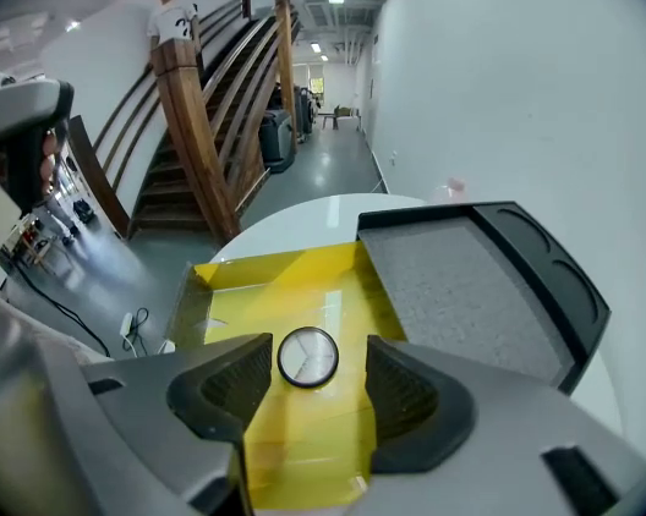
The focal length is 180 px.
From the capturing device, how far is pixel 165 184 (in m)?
1.402

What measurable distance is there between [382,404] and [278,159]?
2383 millimetres

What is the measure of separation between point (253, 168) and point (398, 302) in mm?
2020

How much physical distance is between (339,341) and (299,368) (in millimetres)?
45

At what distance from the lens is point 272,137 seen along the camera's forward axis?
1.780 meters

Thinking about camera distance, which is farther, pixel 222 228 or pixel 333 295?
pixel 222 228

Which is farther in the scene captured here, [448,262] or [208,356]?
[448,262]

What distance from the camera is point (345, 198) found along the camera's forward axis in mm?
370

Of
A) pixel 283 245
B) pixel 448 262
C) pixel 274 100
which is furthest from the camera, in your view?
pixel 274 100

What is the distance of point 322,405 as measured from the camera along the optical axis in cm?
13.4

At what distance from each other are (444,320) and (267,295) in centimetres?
17.6

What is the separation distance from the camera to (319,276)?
20.8cm

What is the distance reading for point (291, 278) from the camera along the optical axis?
203 millimetres

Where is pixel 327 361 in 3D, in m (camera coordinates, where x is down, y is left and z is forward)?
(0.094, -0.004, 0.157)

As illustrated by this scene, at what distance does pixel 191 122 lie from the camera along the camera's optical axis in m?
0.637

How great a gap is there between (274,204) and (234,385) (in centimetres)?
179.2

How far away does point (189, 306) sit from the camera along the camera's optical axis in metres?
0.156

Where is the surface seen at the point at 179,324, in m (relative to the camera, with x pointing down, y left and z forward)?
(0.061, 0.127, 0.137)

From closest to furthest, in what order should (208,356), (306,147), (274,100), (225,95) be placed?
(208,356)
(225,95)
(274,100)
(306,147)

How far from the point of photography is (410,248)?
177mm

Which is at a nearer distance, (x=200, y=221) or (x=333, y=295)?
(x=333, y=295)

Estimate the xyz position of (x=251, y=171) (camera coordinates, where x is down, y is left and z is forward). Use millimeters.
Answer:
(-868, 730, 1690)

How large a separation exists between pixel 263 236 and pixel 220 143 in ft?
4.370
